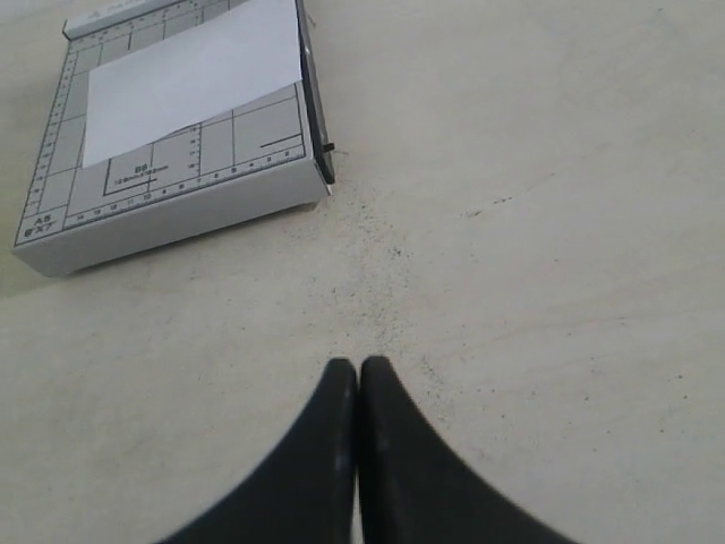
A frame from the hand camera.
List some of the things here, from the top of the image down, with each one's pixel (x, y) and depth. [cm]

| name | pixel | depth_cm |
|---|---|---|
| white paper sheet | [246, 53] | 35.6 |
| gray paper cutter | [270, 154] | 29.5 |

